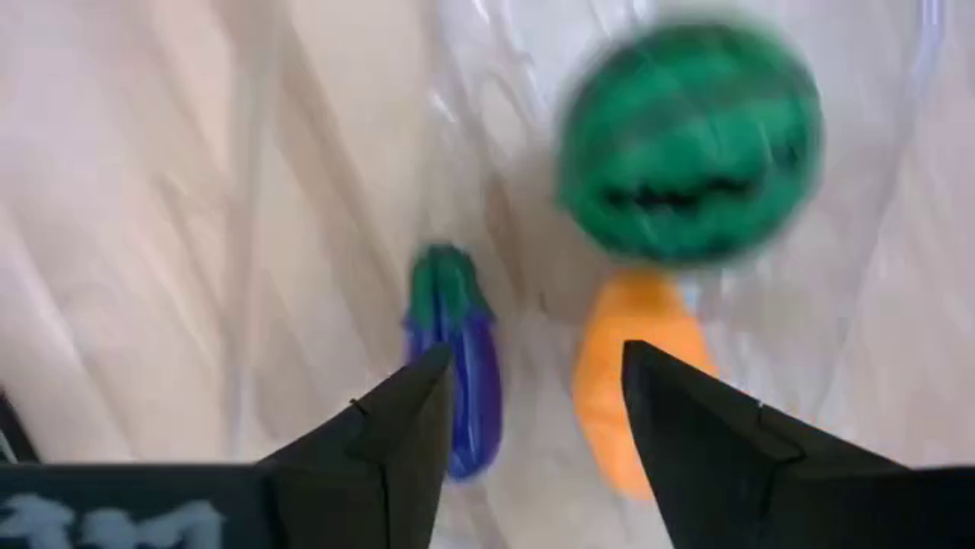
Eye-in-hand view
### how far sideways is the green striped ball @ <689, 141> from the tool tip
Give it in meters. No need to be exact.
Just about 0.03 meters right.

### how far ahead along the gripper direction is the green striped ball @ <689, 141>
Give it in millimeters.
The green striped ball @ <689, 141>: 7 millimeters.

